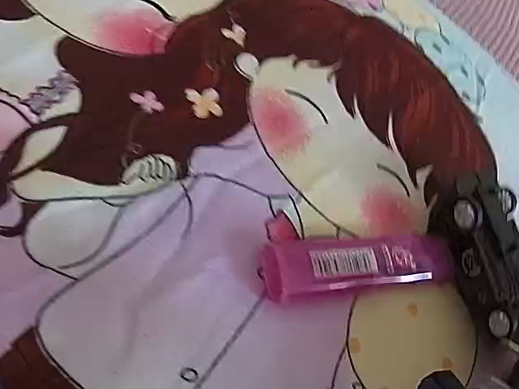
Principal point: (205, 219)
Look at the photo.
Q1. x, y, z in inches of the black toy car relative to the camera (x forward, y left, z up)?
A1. [6.5, -4.4, -0.8]

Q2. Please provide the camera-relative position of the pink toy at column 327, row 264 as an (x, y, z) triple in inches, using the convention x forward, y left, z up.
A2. [6.0, -1.5, -0.4]

